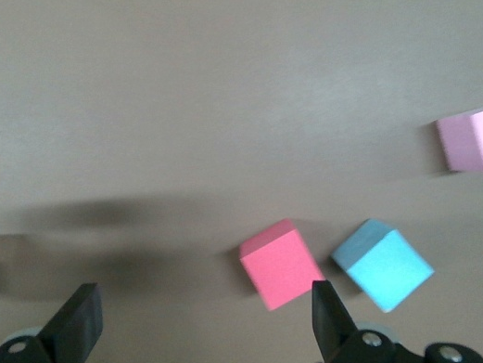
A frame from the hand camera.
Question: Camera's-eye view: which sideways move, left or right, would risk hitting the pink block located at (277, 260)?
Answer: Right.

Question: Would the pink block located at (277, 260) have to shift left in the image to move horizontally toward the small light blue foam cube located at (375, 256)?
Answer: No.

